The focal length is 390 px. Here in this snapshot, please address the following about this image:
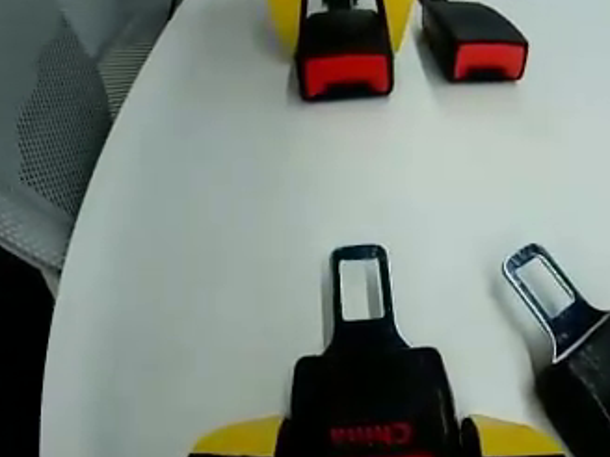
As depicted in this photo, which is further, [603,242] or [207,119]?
[207,119]

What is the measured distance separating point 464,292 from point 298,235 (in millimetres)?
73

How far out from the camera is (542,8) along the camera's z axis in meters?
0.274

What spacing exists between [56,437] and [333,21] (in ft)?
0.849

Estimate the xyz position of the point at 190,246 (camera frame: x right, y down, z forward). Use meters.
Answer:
(-0.052, 0.007, 0.174)

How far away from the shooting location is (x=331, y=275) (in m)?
0.156

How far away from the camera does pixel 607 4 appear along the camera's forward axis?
282mm

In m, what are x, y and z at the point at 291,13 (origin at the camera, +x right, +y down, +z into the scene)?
(-0.012, -0.127, 0.210)

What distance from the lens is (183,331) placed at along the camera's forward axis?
151mm

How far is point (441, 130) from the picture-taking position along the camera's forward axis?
196 mm

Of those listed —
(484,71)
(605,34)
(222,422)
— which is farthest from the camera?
(605,34)

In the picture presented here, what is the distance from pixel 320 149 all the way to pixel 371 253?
0.224 ft

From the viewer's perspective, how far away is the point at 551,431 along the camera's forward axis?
109mm

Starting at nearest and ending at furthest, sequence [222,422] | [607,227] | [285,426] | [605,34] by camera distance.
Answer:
1. [285,426]
2. [222,422]
3. [607,227]
4. [605,34]

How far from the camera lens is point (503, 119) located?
0.198 m

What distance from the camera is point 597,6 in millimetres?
279

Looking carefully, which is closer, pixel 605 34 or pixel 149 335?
pixel 149 335

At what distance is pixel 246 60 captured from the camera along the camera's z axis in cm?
25.6

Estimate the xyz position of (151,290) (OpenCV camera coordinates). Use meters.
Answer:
(-0.068, 0.026, 0.164)

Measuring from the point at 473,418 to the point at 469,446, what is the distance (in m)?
0.011

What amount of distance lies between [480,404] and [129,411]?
13.5 cm

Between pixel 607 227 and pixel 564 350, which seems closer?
pixel 564 350

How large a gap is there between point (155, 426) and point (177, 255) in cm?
7.5
